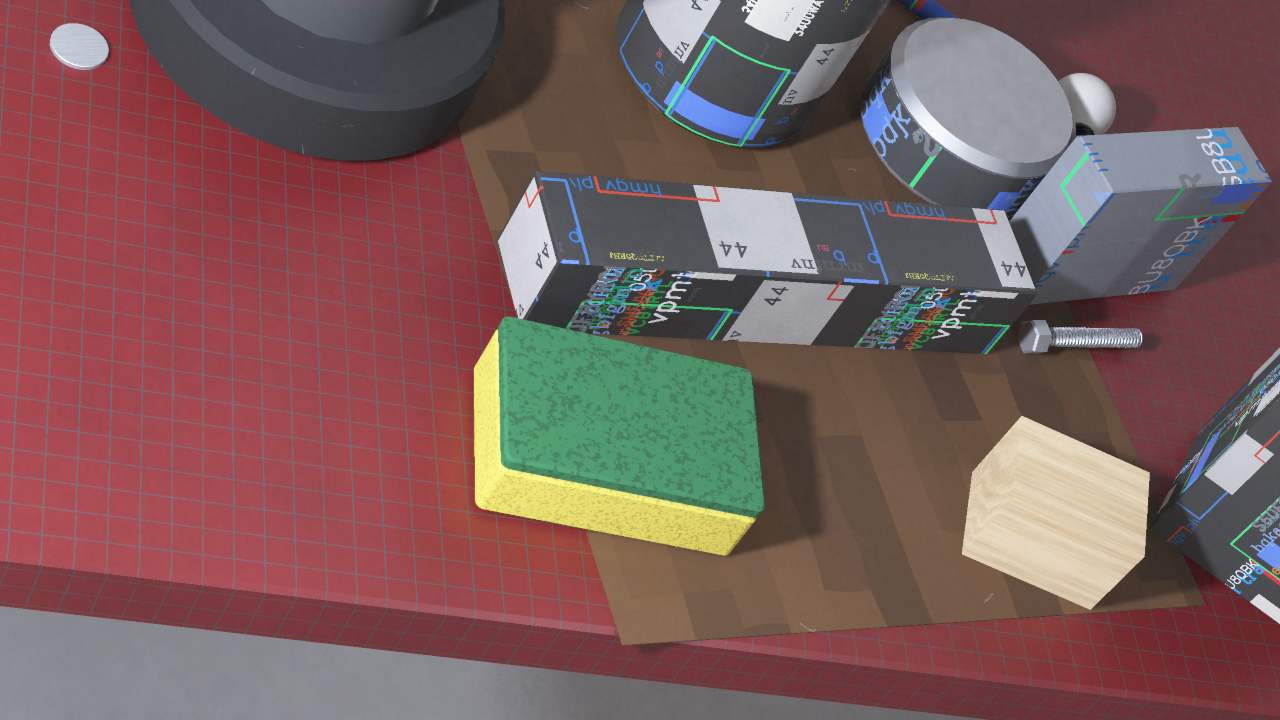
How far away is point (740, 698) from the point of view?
72.61 inches

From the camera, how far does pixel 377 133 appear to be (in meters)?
0.873

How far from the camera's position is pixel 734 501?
0.820 m

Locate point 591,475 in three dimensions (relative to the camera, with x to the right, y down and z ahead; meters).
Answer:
(-0.016, 0.037, 0.803)

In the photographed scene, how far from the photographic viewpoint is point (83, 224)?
2.697ft

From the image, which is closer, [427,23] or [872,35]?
[427,23]

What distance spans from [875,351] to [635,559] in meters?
0.156

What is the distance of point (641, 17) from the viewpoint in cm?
95.3

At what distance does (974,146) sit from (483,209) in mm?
205

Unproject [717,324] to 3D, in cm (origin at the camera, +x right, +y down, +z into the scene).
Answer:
(2.8, -1.3, 89.6)

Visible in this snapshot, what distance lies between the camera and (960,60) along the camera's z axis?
1.004 metres

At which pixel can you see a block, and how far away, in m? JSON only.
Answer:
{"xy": [1057, 513], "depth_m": 0.868}

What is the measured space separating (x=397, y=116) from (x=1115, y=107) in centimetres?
33.8

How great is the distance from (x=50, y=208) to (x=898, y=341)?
0.317 meters

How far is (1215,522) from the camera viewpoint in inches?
36.19

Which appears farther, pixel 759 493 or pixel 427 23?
pixel 427 23

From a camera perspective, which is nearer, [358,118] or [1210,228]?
[358,118]

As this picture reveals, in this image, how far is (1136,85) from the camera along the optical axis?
43.46 inches

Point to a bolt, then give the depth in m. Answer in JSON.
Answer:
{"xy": [1047, 337], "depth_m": 0.961}
